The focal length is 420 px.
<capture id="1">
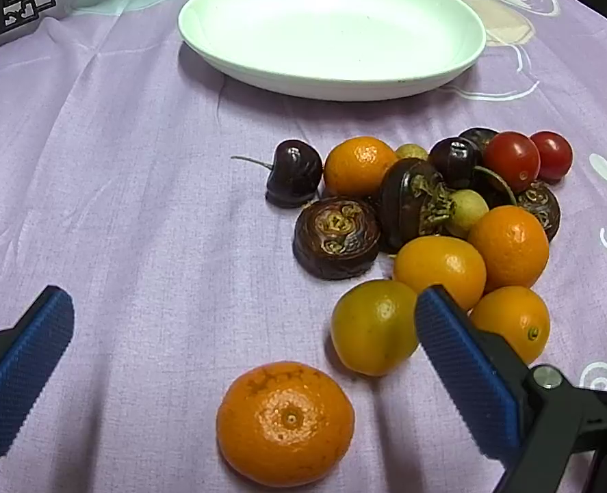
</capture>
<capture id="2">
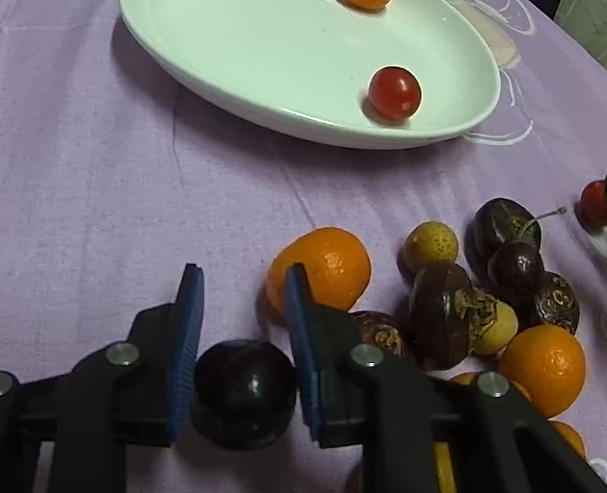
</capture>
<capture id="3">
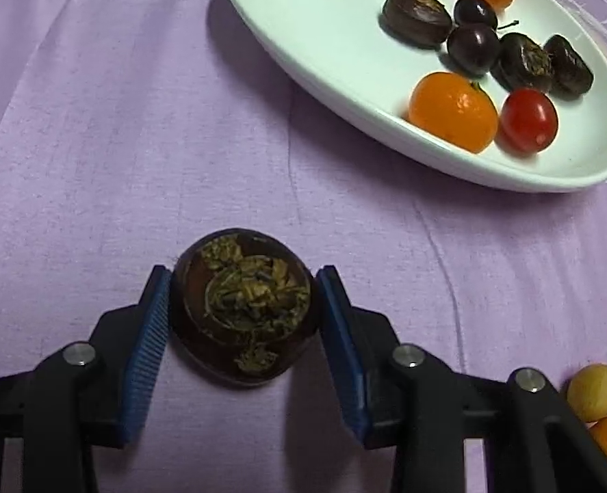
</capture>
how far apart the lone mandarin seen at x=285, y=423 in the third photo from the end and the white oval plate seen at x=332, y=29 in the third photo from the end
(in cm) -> 32.8 cm
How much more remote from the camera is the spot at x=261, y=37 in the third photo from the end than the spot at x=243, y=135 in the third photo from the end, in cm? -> 7.5 cm
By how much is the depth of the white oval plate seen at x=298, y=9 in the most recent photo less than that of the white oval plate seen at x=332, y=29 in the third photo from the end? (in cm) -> 13.8 cm
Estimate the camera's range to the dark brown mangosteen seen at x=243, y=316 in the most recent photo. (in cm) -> 10.5 cm
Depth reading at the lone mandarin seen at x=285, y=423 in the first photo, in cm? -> 12.3 cm
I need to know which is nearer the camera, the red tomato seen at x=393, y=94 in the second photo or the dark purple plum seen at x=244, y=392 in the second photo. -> the dark purple plum
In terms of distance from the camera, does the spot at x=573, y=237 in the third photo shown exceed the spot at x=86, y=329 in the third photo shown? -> yes
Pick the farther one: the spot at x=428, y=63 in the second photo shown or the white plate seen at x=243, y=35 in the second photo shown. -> the spot at x=428, y=63 in the second photo shown
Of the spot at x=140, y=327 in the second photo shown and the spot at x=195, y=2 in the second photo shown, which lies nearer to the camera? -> the spot at x=140, y=327 in the second photo shown
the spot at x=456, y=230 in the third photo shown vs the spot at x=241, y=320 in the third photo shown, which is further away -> the spot at x=456, y=230 in the third photo shown
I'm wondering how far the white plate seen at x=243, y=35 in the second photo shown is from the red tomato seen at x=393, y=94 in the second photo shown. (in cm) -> 10.9 cm
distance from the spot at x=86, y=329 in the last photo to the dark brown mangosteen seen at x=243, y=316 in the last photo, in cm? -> 5.3 cm
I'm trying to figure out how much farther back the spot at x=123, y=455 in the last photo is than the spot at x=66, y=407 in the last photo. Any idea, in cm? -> 4.1 cm
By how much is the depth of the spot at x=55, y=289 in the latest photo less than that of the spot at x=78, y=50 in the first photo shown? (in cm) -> 20.9 cm
